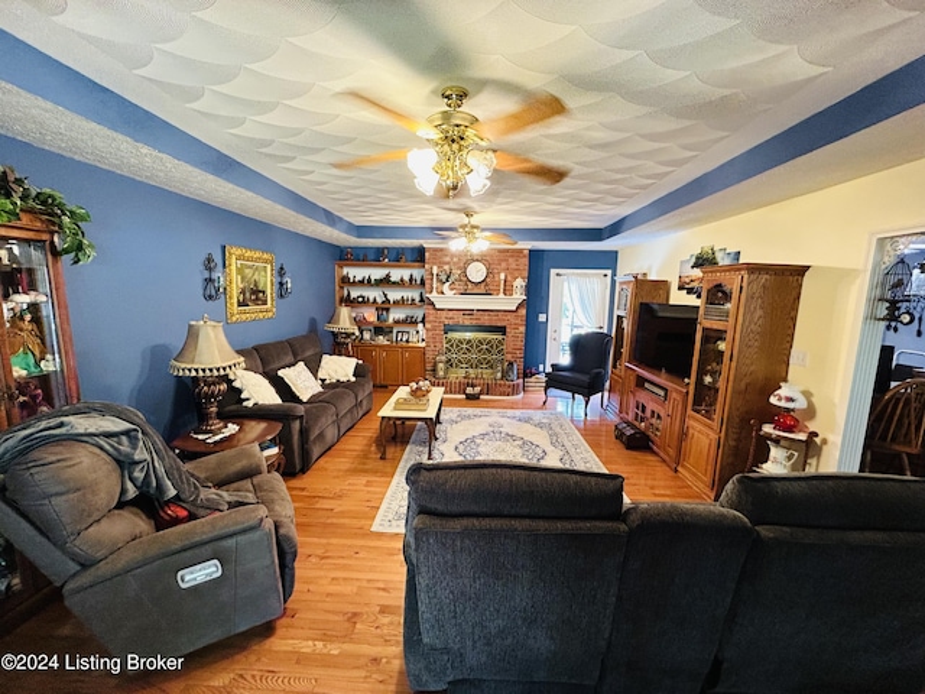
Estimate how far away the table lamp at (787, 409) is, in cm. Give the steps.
Edge pixels: (787, 382), (787, 433)
Actual span ~ 35.9 cm
Span in the image = 433 - 382 = 51 px
Focal length ~ 380 px
Depth = focal length * actual span / span in the image = 380 * 35.9 / 51 = 267.5 cm
